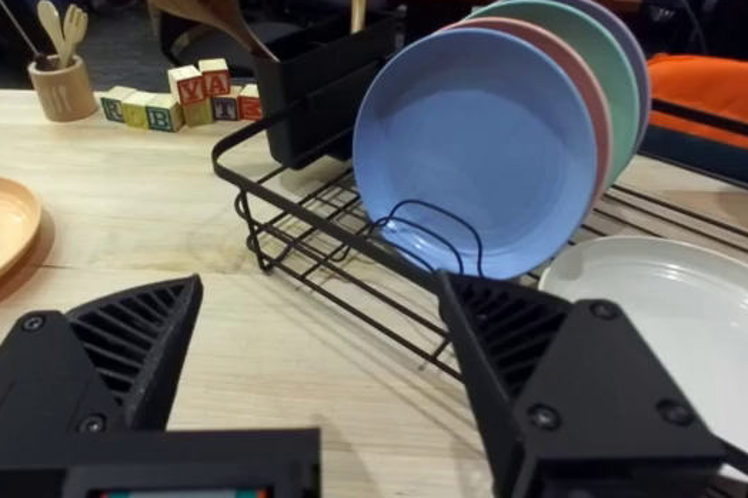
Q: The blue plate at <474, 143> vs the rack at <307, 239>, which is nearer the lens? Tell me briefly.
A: the blue plate
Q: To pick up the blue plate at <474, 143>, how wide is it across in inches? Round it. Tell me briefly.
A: Probably around 7 inches.
